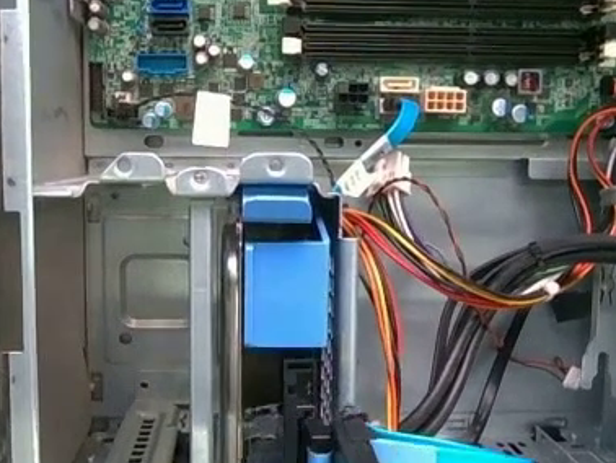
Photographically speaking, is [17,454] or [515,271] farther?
[515,271]

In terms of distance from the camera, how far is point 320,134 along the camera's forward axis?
0.31 meters

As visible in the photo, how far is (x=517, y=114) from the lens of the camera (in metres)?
0.31

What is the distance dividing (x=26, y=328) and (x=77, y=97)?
16.8 cm

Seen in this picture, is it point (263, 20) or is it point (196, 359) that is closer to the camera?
point (196, 359)

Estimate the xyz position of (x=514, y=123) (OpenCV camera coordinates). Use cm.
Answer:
(9.9, -5.2, 31.6)

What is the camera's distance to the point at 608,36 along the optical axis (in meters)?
0.30

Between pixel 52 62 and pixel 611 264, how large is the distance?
0.782 feet

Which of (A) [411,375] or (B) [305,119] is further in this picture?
(A) [411,375]

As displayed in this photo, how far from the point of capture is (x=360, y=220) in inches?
10.92

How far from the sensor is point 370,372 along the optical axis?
1.095ft

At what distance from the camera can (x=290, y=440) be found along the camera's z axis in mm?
164

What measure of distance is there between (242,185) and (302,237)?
2.0cm

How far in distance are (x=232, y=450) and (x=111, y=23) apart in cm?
20.8

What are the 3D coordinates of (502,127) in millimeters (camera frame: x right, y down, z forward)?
(94, -51, 320)

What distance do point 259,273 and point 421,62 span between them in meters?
0.18

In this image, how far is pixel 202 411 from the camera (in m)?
0.17

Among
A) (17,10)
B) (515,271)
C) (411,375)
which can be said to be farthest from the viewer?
(411,375)

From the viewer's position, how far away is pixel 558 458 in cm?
31.7

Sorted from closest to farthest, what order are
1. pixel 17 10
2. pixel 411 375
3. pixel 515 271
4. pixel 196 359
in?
pixel 17 10
pixel 196 359
pixel 515 271
pixel 411 375

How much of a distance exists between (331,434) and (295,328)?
0.03 m

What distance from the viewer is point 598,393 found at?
352 mm

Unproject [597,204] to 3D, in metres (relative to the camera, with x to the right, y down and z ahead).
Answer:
(0.140, -0.013, 0.322)
